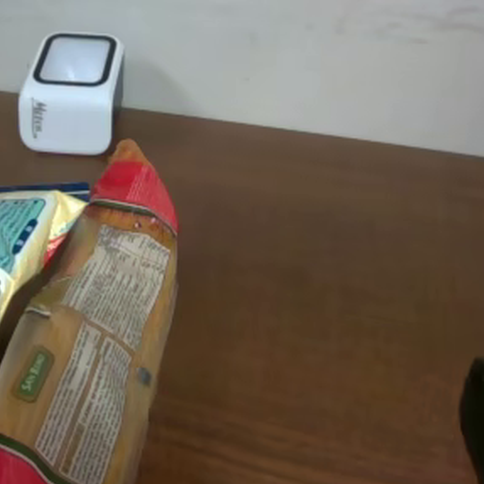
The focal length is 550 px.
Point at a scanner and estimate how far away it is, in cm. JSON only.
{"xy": [71, 88], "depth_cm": 52.9}
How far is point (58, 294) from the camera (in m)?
0.277
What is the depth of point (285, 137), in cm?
61.5
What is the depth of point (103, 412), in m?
0.235
